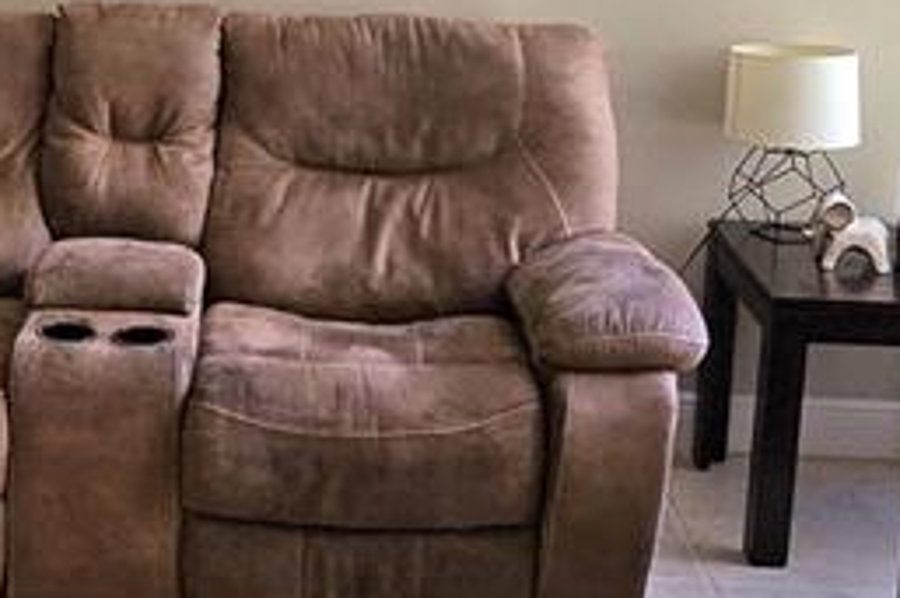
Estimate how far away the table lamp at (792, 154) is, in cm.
435.2
